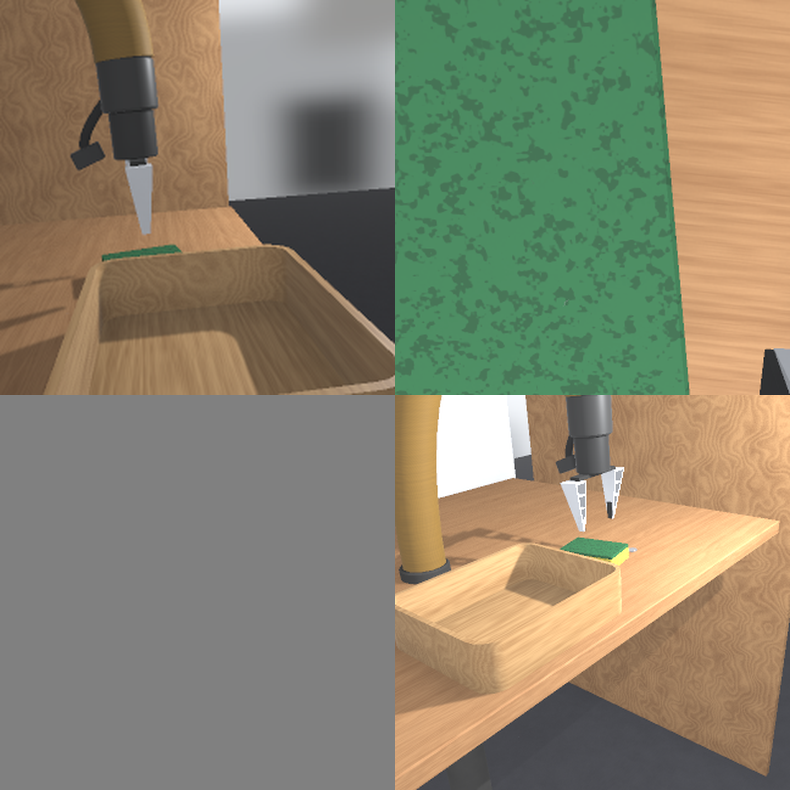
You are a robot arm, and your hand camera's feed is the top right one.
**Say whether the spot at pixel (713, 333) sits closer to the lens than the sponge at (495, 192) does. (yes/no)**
no

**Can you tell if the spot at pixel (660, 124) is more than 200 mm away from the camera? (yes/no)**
no

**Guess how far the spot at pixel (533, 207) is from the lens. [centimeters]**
14.1 cm

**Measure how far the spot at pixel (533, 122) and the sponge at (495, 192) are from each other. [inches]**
0.7 in

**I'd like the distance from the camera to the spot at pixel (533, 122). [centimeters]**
13.4 cm

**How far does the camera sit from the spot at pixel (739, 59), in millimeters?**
156 mm

